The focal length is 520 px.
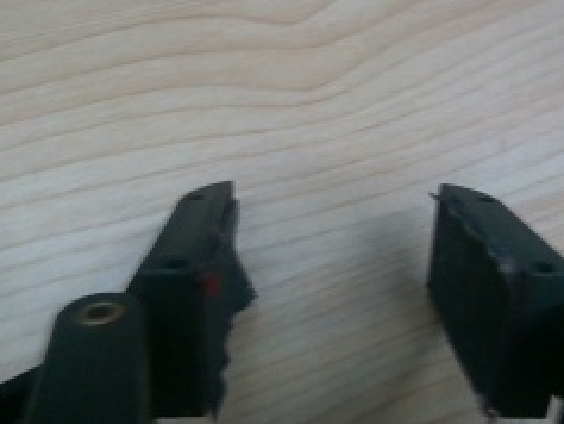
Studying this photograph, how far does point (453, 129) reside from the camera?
0.433 ft

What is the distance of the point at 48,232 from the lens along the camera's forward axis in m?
0.12

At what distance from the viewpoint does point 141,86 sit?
0.455ft

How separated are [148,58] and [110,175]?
3.8 cm

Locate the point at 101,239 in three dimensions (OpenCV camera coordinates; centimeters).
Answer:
(-4.1, 0.6, 11.7)

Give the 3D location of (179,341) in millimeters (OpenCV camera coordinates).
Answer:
(-15, 19, 74)

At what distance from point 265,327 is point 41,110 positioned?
3.24 inches

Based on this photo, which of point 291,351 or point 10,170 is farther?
point 10,170

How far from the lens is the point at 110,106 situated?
0.14 m

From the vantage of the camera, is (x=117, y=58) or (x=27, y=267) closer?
(x=27, y=267)

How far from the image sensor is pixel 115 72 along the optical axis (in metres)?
0.14

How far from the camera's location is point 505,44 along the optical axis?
146mm

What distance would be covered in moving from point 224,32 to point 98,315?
0.10 meters

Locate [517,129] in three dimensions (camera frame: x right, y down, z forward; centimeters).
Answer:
(6.1, -2.1, 13.2)

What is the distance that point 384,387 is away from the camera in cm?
10.2

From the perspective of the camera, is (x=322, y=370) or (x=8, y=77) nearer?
(x=322, y=370)

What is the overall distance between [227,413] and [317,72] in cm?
8.9

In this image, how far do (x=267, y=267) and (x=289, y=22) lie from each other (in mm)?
76

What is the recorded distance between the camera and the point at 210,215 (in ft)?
0.29

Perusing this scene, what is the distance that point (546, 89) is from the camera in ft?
0.45

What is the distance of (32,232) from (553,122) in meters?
0.13
